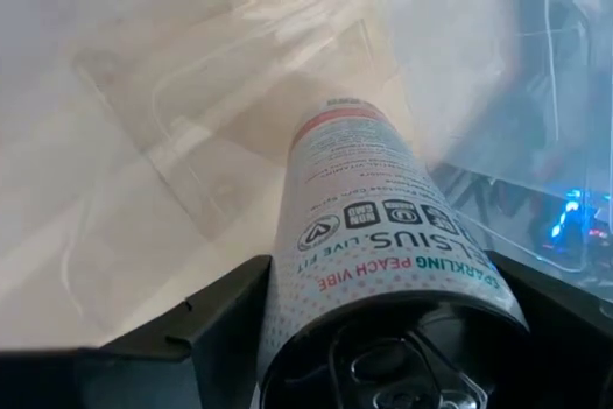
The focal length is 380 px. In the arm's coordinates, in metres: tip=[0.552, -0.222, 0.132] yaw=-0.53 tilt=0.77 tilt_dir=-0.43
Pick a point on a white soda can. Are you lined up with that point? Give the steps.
White soda can: at (373, 198)
Where the gripper would land if lowered straight down: (193, 196)
Offset right in the picture ≈ -0.006 m (measured parallel to the ground, though from here the point appears right of the landing spot)
Offset up in the picture ≈ 0.023 m
Picture right, in the arm's axes = (cos(yaw), sin(yaw)) = (cos(-0.53), sin(-0.53)) = (0.863, -0.506)
Picture up, in the arm's axes = (-sin(yaw), cos(yaw)) = (0.506, 0.863)
Move = offset right * picture right + offset up * picture up = -0.006 * (0.863, -0.506) + 0.023 * (0.506, 0.863) = (0.006, 0.023) m
Goal = tip + move = (0.552, -0.222) + (0.006, 0.023) = (0.558, -0.199) m
Distance to move = sqrt(0.006^2 + 0.023^2) = 0.024 m
Lined up (within 0.02 m)? 0.024 >= 0.02, so no
